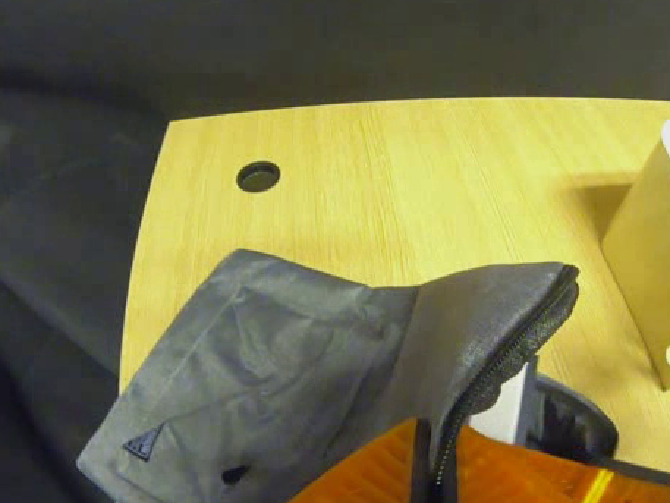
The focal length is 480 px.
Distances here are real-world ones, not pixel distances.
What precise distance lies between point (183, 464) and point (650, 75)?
0.900m

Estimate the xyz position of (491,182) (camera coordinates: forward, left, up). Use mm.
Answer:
(571, -199, 101)

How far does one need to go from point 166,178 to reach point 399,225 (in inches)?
12.85

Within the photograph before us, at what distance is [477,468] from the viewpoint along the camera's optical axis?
0.106 meters

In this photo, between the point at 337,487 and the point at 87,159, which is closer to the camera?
the point at 337,487

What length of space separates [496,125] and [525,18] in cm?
18.9

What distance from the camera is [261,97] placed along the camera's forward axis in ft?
2.089

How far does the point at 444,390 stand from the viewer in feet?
0.451

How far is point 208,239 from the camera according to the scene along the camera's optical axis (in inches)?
21.27

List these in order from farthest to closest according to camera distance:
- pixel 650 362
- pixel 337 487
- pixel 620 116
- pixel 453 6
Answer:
pixel 620 116 → pixel 453 6 → pixel 650 362 → pixel 337 487

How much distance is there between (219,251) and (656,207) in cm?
47.5

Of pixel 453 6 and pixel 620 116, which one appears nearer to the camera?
pixel 453 6

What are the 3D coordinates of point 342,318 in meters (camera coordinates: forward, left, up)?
(0.430, -0.006, -0.071)

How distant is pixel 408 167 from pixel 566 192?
8.44 inches

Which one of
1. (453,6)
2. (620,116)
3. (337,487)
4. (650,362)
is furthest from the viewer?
(620,116)

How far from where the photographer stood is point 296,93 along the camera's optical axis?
0.637 meters

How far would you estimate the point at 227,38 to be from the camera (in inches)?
21.19

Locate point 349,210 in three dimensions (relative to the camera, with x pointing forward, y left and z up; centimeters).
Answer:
(55.4, -1.7, 5.5)

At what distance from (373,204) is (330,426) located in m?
0.301

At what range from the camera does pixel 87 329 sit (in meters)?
0.739

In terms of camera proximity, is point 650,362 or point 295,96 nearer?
point 650,362

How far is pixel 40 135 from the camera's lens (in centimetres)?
62.1

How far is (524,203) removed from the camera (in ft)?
1.801
